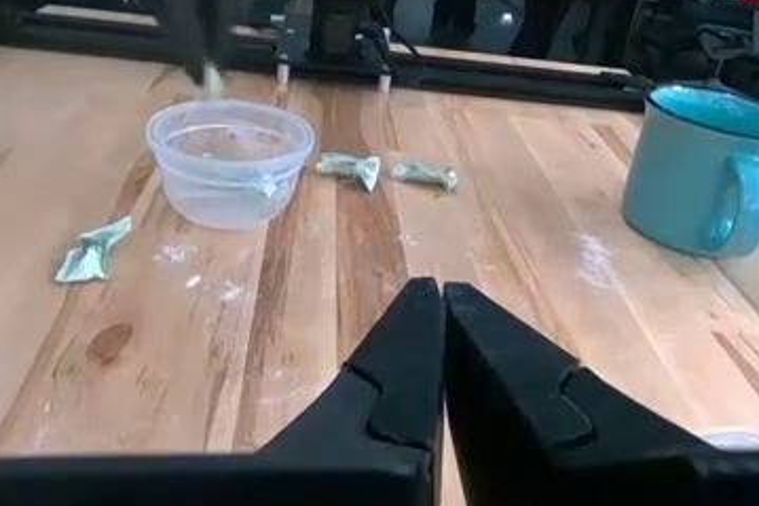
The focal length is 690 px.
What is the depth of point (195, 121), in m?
0.48
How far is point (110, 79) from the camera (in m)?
0.65
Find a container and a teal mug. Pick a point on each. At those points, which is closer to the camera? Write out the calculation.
Container: at (233, 145), depth ≈ 50.4 cm
Teal mug: at (717, 145), depth ≈ 44.6 cm
Comparison: 44.6 < 50.4
Answer: teal mug
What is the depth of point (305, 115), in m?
0.63
